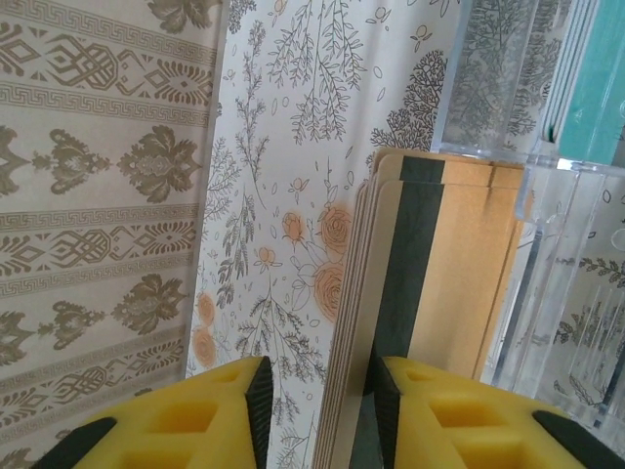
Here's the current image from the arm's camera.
The end effector points straight at the tan cards seen at [440, 284] after shifting 2.9cm to the right and 1.9cm up.
The end effector points straight at the teal card seen at [596, 87] after shifting 5.5cm to the right and 6.5cm up.
Depth-wise, along the approach, the tan cards seen at [440, 284] lies in front of the fingers by 1.1cm.
From the lens, the teal card seen at [596, 87] is about 7.6cm away.
